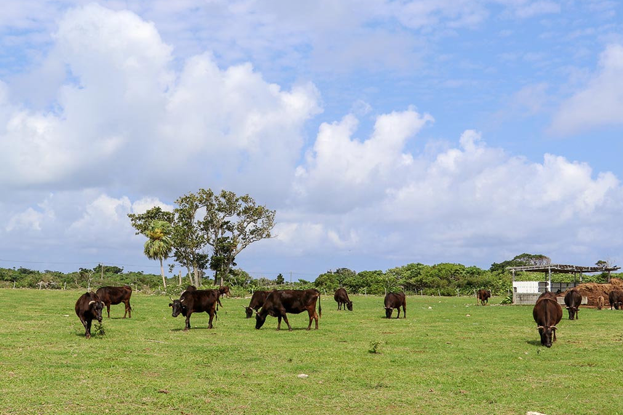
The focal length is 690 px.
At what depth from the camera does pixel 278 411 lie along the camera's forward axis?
11438 millimetres

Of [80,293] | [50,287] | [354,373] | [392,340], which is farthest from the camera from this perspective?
[50,287]

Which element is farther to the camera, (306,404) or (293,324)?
(293,324)

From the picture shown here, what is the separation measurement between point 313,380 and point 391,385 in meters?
1.61

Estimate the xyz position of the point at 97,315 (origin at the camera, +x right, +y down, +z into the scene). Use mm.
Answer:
(-6830, 3448, 21455)

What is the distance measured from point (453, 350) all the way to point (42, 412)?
41.6 feet

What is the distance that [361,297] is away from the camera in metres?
63.5

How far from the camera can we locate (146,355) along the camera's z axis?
1725cm

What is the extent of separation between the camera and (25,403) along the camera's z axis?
1109 cm

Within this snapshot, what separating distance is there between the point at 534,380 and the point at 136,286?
61.2 m

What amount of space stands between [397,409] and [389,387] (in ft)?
6.31

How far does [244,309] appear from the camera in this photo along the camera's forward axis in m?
38.2

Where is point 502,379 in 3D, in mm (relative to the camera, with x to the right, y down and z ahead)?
(4091, 3727, 15238)

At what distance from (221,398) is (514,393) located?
18.7 feet

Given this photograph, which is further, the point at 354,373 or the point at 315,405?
the point at 354,373

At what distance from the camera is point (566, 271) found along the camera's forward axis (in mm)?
59996

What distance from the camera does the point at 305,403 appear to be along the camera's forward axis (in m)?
12.2

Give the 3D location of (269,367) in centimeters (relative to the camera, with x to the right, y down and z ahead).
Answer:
(-98, 373, 1595)

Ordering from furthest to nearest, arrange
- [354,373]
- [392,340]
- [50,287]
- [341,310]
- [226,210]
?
[226,210], [50,287], [341,310], [392,340], [354,373]

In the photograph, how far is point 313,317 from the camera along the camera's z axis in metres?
26.2

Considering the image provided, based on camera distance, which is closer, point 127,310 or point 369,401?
point 369,401

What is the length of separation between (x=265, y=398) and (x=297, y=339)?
10064 millimetres

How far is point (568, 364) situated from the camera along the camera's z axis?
17.6 m
